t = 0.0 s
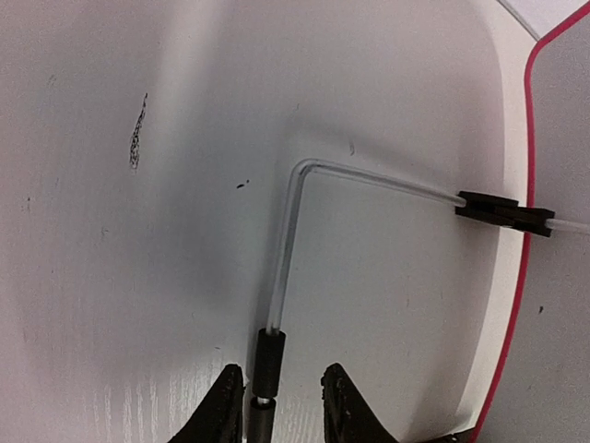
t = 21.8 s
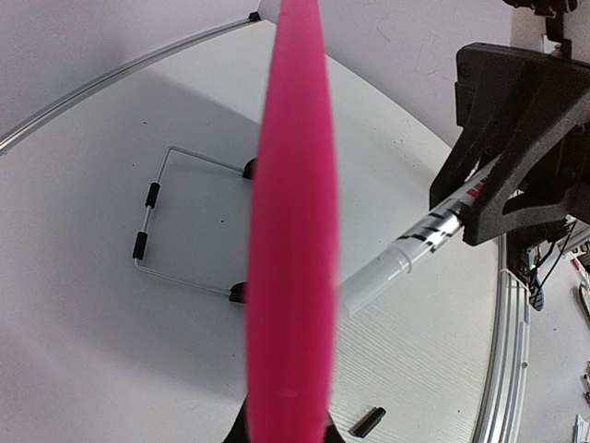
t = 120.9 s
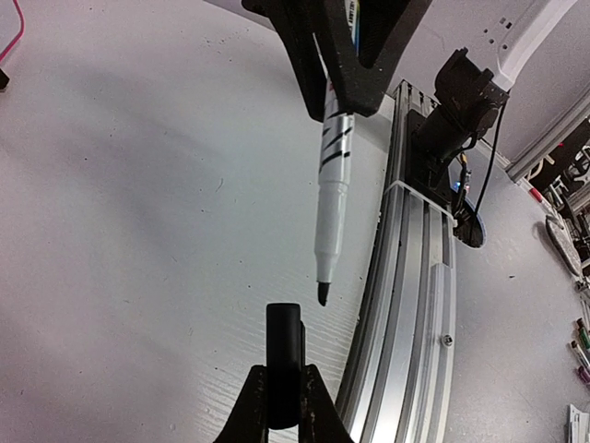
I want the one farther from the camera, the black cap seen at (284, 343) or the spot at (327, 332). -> spot at (327, 332)
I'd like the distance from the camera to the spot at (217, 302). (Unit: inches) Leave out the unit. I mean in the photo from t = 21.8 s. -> 11.5
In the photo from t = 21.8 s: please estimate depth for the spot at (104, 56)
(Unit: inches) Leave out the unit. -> 15.0
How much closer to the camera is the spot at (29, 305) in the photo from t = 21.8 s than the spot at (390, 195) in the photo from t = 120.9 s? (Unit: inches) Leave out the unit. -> 4.9
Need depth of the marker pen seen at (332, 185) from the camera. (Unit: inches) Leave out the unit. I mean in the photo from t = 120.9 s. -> 3.6
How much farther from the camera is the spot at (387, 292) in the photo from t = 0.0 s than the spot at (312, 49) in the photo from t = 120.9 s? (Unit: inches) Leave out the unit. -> 1.3
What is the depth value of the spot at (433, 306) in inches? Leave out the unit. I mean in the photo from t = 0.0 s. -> 5.9
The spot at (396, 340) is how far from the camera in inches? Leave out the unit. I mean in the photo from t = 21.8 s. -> 13.5
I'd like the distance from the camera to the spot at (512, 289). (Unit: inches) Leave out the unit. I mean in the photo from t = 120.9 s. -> 13.1
